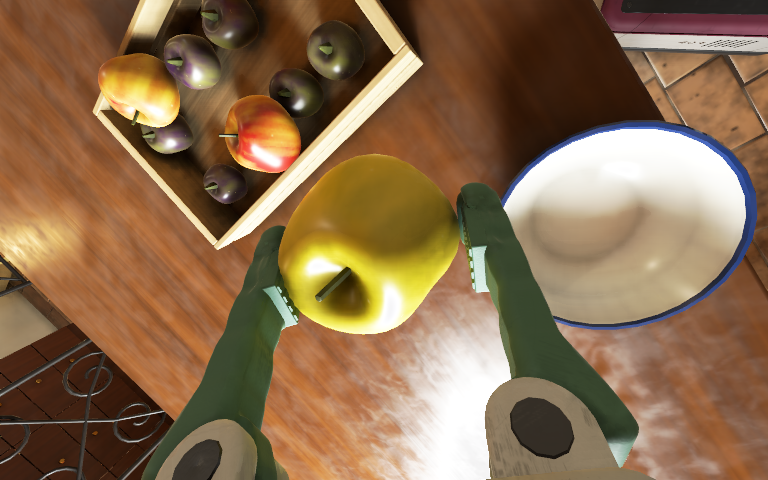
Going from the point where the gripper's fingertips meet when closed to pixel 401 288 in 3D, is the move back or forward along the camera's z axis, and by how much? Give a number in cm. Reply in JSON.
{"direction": "back", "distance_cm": 4.1}

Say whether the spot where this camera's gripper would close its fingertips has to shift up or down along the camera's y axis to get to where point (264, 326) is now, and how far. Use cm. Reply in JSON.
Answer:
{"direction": "down", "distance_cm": 3.2}

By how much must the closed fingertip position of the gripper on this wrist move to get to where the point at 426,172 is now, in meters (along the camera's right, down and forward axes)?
(0.048, -0.068, 0.175)

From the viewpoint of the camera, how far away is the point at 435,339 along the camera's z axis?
0.388m

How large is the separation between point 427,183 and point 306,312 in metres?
0.068

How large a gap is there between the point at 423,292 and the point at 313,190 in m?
0.056

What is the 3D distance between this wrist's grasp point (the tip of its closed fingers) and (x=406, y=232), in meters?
0.043

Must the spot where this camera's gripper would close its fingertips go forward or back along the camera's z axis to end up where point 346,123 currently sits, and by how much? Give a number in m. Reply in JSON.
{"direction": "forward", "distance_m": 0.132}

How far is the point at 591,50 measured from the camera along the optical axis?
0.783ft

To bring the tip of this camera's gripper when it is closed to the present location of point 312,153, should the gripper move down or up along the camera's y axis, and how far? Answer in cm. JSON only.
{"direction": "up", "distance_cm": 7.8}

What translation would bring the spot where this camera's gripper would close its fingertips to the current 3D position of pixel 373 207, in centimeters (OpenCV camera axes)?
(0.0, -0.8, -4.1)

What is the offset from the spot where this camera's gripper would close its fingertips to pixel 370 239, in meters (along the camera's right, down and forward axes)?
(-0.001, 0.003, -0.046)

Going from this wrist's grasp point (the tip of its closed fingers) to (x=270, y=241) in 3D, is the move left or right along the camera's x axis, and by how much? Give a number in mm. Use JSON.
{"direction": "left", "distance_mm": 45}

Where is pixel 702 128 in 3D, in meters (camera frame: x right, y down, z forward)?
(0.870, -0.305, 0.806)

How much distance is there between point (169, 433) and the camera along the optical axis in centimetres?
6.7

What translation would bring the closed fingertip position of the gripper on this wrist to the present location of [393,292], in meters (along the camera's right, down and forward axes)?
(0.006, 0.020, -0.041)

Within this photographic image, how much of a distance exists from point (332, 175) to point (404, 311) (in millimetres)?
57

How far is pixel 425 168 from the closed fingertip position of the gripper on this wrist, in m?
0.194

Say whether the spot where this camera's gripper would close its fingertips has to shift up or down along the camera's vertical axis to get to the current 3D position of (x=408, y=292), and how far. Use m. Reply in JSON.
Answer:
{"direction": "down", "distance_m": 0.020}

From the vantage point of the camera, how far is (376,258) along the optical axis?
3.53 inches
